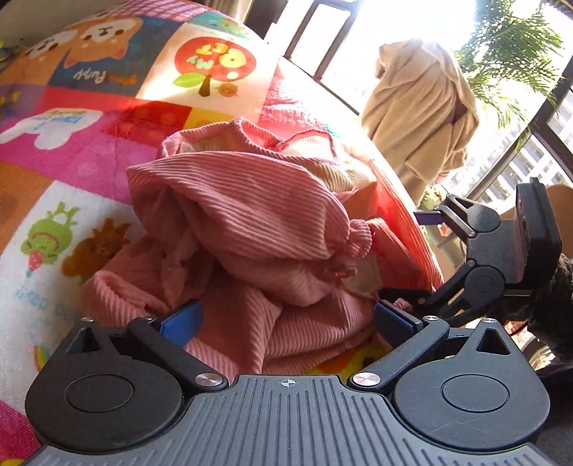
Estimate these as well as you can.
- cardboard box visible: false
- pixel of the colourful cartoon blanket: (89, 118)
- measured depth of the point at (139, 93): 31.0 centimeters
